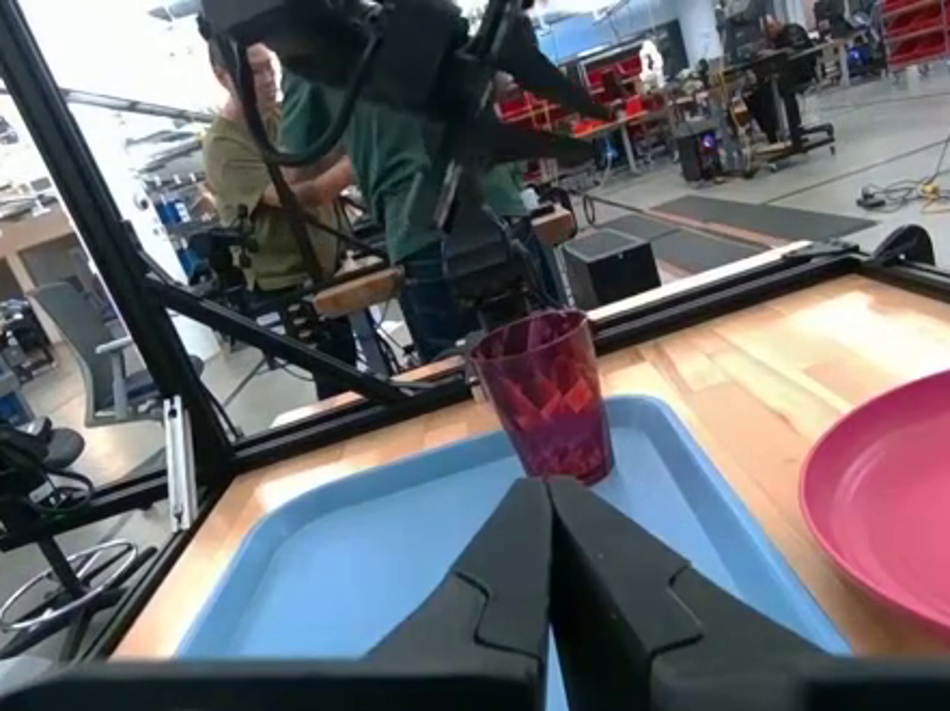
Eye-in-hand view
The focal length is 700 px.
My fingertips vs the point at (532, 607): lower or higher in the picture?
higher
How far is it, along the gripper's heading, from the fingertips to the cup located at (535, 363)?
0.319 m
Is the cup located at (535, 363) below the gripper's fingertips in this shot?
no
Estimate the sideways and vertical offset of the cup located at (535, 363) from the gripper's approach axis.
right by 0.020 m, down by 0.087 m
